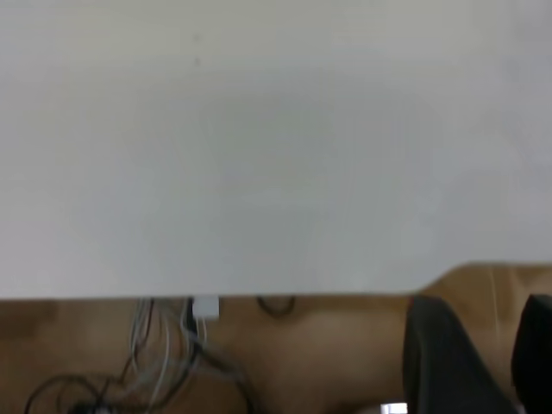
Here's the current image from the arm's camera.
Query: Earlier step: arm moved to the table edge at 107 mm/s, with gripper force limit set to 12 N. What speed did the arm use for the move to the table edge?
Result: The arm moved at 107 mm/s.
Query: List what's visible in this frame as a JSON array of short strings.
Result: ["white flat surface", "tangled cables", "small white block near the cables", "brown floor", "dark gripper fingers"]
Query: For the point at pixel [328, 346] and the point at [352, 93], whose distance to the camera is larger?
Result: the point at pixel [328, 346]
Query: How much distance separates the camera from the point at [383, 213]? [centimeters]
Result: around 47.0 cm
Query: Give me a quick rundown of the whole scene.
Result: A plain, empty white surface fills most of the view and ends in a straight edge. Past that edge is a brown area with a tangle of dark and light cables at the lower left. Two dark gripper fingers poke in at the lower right, and the image is a bit blurry.
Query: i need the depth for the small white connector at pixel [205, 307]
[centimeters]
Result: around 138.6 cm
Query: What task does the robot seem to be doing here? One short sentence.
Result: It's not clear from this frame; the gripper is just over the edge of a white surface and isn't visibly holding anything.
